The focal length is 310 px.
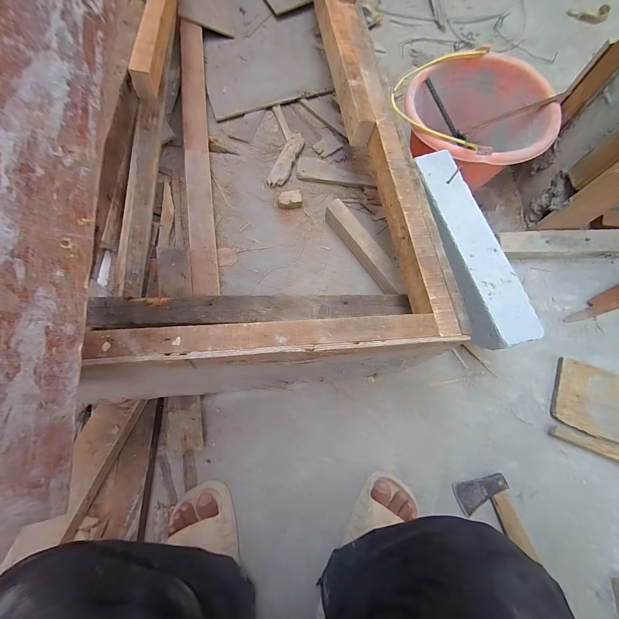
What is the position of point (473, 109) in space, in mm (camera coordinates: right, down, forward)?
(371, -451, 690)

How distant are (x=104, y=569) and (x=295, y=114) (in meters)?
0.972

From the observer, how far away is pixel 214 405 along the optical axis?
65.3 centimetres

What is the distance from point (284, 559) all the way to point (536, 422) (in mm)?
568

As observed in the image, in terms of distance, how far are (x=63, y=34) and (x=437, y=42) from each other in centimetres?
109.4

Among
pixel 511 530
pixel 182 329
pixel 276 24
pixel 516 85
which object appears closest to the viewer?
pixel 182 329

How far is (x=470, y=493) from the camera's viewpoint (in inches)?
23.22

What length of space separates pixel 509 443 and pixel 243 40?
1.276 meters

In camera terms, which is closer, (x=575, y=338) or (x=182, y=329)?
(x=182, y=329)

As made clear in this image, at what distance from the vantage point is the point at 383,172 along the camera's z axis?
556 millimetres

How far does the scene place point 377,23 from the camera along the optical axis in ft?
3.008

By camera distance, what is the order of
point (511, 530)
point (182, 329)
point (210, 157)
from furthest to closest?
point (210, 157) > point (511, 530) > point (182, 329)

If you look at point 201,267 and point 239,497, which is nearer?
point 239,497

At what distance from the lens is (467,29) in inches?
36.15

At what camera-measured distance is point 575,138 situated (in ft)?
1.994

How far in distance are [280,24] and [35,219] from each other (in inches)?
43.66

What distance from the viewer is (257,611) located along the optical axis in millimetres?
553

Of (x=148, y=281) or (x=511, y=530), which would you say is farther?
(x=148, y=281)

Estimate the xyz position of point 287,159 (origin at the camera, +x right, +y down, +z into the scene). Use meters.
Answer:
(-0.056, -0.388, 0.789)

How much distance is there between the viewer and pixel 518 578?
0.218m

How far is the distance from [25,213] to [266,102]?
831mm

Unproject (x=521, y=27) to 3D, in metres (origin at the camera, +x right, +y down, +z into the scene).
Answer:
(0.637, -0.848, 0.920)

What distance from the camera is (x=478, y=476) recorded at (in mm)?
606
